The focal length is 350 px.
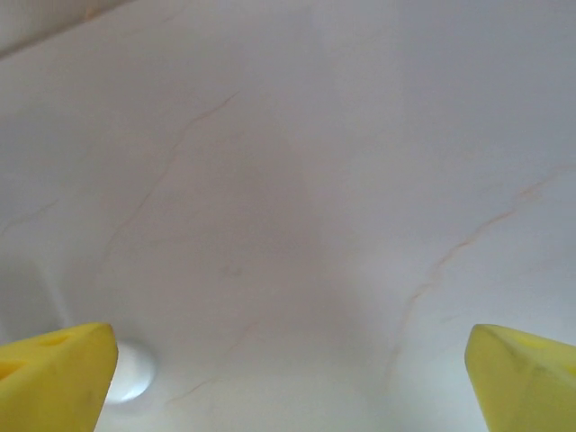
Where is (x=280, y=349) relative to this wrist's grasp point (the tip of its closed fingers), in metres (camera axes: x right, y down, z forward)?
(-0.006, 0.061, 0.156)

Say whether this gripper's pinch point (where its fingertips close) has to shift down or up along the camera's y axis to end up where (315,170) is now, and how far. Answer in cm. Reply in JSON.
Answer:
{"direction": "up", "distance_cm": 7.1}

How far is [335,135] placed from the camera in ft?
0.97

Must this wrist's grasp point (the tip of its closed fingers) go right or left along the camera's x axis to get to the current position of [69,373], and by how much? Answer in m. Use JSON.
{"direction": "left", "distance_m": 0.049}

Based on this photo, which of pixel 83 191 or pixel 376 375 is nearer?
pixel 376 375

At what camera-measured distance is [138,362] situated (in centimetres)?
28.3

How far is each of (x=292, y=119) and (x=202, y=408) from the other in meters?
0.24

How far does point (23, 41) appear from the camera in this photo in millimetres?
540

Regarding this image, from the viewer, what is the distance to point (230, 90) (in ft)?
1.16

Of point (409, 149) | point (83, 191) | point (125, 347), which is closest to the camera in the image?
point (409, 149)

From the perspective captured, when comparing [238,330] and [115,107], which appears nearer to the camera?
[238,330]

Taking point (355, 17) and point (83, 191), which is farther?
point (83, 191)

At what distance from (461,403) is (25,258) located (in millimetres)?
415

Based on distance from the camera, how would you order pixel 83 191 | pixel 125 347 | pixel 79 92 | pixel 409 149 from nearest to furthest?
pixel 409 149 < pixel 125 347 < pixel 83 191 < pixel 79 92

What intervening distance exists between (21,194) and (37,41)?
27.0 centimetres

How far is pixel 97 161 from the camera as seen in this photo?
38.3cm

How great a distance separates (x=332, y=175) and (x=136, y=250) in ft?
0.62

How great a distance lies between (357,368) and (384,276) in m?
0.06

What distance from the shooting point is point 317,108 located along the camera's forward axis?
31.1 centimetres

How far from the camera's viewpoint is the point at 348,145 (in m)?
0.29

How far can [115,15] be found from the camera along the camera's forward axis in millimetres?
472

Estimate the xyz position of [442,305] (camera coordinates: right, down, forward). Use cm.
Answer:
(10.0, 5.7, 22.6)

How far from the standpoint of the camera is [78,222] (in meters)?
0.36

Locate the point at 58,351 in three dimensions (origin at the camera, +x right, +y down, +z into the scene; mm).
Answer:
(-48, 29, 74)

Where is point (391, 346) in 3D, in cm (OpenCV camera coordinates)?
(6.8, 8.4, 22.8)

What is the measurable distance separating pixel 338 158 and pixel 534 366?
0.23m

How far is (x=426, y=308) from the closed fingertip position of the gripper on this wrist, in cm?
16.4
